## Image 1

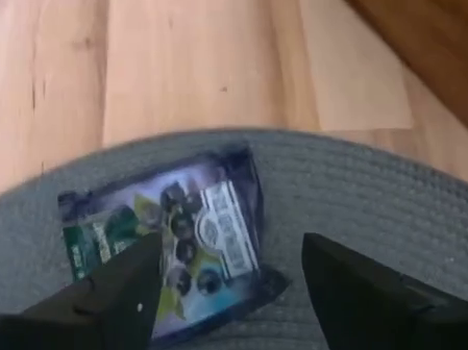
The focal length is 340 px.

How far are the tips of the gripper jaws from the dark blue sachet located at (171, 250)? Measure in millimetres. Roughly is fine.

The separation between the fingertips and the dark blue sachet located at (171, 250) measures 23 mm.

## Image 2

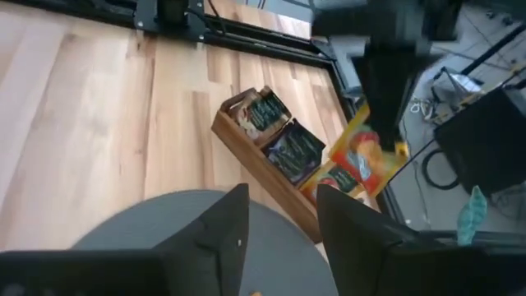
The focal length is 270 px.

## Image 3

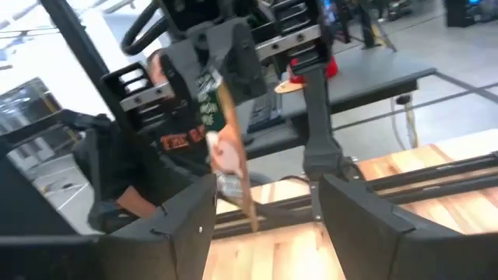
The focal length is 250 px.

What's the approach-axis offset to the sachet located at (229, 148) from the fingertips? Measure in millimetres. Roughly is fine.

Projected onto the approach axis, the distance from the fingertips to the sachet located at (229, 148) comes to 26 mm.

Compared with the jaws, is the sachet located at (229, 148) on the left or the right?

To grasp the sachet located at (229, 148), the jaws have to slide left.

